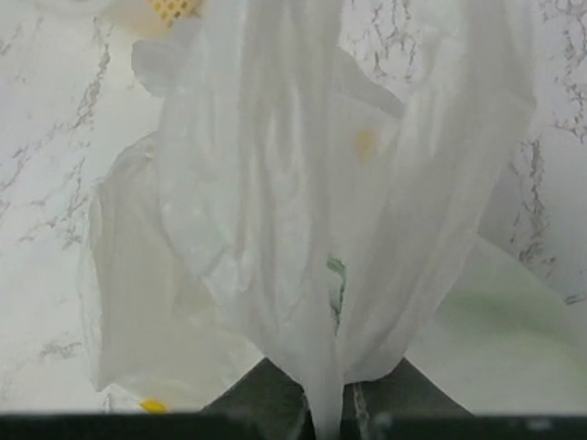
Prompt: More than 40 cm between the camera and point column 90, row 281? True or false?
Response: True

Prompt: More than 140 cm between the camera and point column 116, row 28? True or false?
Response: False

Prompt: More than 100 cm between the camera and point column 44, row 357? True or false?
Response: False

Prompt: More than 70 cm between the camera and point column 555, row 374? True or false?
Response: False

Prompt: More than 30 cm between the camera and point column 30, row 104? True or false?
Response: True

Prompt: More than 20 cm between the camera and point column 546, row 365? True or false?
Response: True

